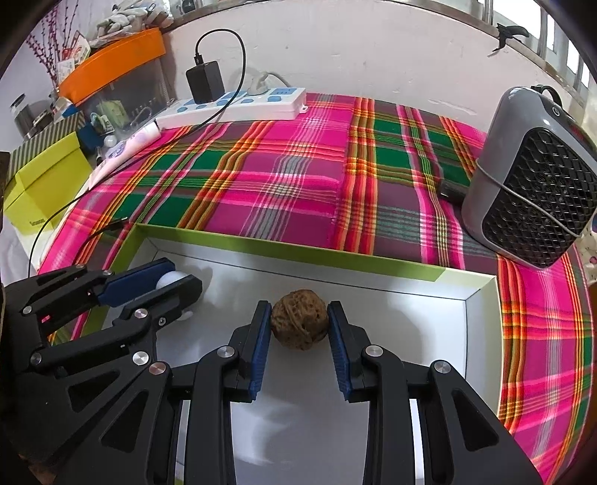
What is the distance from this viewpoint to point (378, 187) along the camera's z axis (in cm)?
18.3

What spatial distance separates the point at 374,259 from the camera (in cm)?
11.0

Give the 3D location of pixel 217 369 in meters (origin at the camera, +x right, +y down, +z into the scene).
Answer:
(-0.027, 0.041, 0.067)

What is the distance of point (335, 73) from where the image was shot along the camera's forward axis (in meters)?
0.324

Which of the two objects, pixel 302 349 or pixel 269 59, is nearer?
pixel 302 349

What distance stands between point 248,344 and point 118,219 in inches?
8.01

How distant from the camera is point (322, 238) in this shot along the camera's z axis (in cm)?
15.8

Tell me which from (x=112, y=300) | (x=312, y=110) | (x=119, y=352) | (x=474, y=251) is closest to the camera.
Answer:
(x=119, y=352)

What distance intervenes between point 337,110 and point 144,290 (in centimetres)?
31.2

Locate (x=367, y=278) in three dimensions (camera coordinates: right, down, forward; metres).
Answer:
(0.040, 0.016, 0.125)

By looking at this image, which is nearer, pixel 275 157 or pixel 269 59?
pixel 275 157

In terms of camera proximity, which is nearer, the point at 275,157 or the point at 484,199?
the point at 484,199

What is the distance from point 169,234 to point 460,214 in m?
0.232

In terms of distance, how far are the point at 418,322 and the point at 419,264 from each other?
4.1 centimetres

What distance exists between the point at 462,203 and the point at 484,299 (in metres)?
0.105

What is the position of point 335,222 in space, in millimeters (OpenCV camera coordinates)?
(28, -20, 166)

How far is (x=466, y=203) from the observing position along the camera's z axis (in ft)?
0.457

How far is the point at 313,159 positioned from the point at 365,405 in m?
0.206

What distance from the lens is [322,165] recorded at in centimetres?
20.5

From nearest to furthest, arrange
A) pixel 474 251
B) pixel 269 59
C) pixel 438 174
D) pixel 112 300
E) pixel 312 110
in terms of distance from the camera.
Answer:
1. pixel 112 300
2. pixel 474 251
3. pixel 438 174
4. pixel 312 110
5. pixel 269 59

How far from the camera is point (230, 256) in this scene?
0.140 m

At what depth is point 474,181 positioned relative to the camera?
0.124m

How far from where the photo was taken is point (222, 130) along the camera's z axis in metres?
0.266
